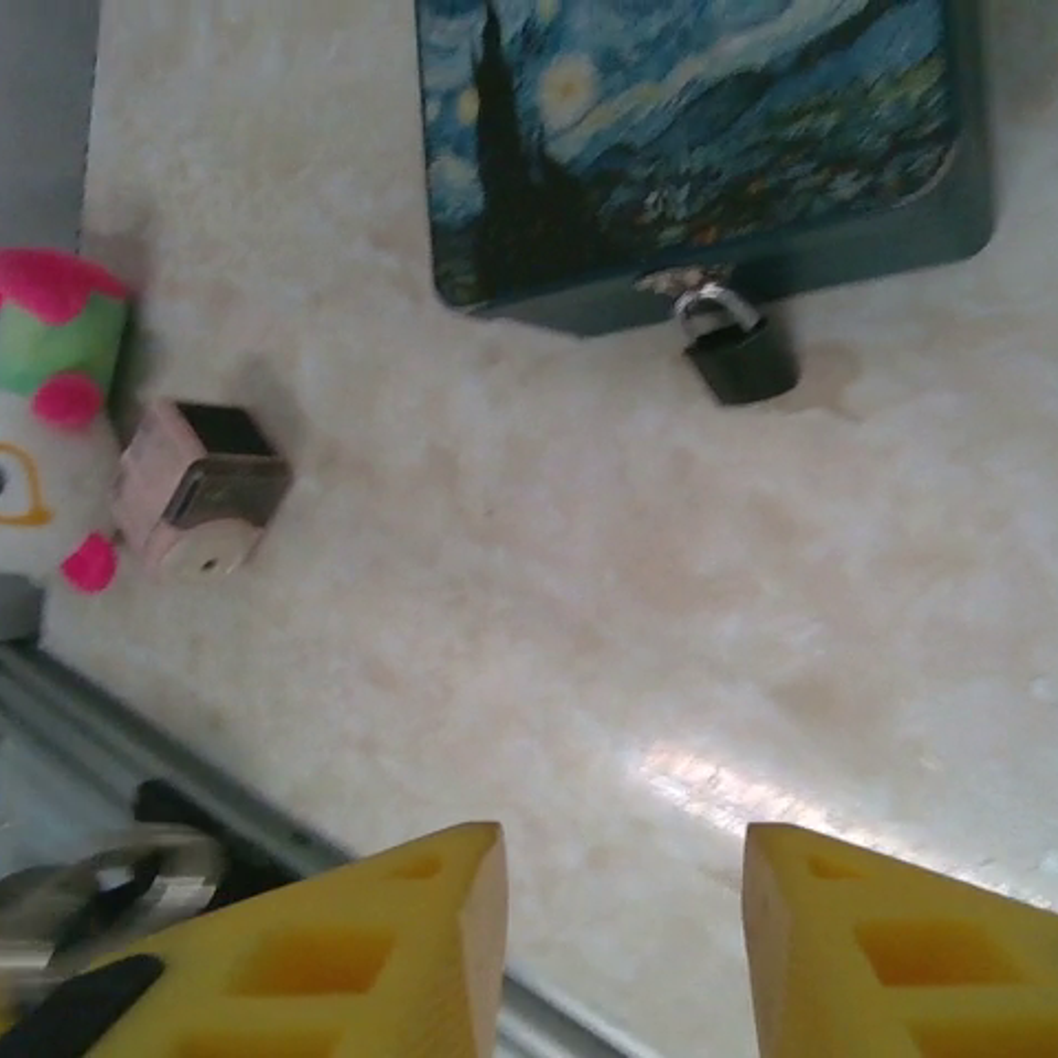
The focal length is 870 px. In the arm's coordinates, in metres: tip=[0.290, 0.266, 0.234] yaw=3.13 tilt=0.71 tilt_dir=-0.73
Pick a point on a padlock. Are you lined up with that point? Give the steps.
Padlock: at (741, 358)
Where the gripper would land, going straight down: (993, 640)
Offset right in the picture ≈ -0.075 m
Offset up in the picture ≈ 0.095 m
Picture right, in the arm's axes = (cos(yaw), sin(yaw)) = (cos(3.13), sin(3.13)) = (-1.000, 0.012)
Picture up, in the arm's axes = (-sin(yaw), cos(yaw)) = (-0.012, -1.000)
Move = offset right × picture right + offset up × picture up = -0.075 × (-1.000, 0.012) + 0.095 × (-0.012, -1.000) = (0.074, -0.096) m
New position = tip + move = (0.290, 0.266) + (0.074, -0.096) = (0.364, 0.170) m
Length of the move = √(0.074² + (-0.096)²) = 0.121 m
Lined up (within 0.02 m)? 0.121 ≥ 0.02, so no
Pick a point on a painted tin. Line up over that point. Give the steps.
Painted tin: at (686, 133)
Where the gripper would land, going straight down: (993, 640)
Offset right in the picture ≈ -0.069 m
Offset up in the picture ≈ 0.150 m
Picture right, in the arm's axes = (cos(yaw), sin(yaw)) = (cos(3.13), sin(3.13)) = (-1.000, 0.012)
Picture up, in the arm's axes = (-sin(yaw), cos(yaw)) = (-0.012, -1.000)
Move = offset right × picture right + offset up × picture up = -0.069 × (-1.000, 0.012) + 0.150 × (-0.012, -1.000) = (0.067, -0.151) m
New position = tip + move = (0.290, 0.266) + (0.067, -0.151) = (0.357, 0.115) m
Length of the move = √(0.067² + (-0.151)²) = 0.165 m
Lined up before moving (within 0.02 m)? 0.165 ≥ 0.02, so no
